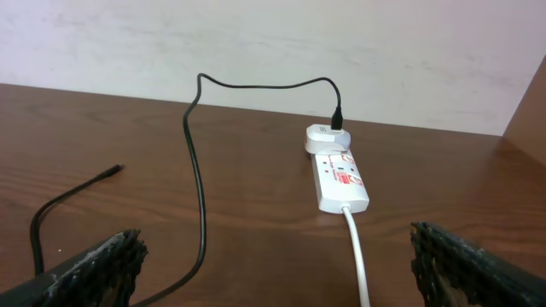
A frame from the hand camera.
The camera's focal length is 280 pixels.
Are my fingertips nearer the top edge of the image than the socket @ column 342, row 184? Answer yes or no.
No.

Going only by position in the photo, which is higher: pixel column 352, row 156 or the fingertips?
Pixel column 352, row 156 is higher in the photo.

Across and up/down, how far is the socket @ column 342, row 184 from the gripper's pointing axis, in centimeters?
The gripper should go 9.3 cm to the right and 12.0 cm down.

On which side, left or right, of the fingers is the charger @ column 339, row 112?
Right, no doubt.

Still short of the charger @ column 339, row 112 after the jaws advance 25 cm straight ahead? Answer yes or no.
yes

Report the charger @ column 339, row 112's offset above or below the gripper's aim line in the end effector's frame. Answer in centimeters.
Go 5.2 cm down.

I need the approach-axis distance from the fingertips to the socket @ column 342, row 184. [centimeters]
24.4 cm forward.

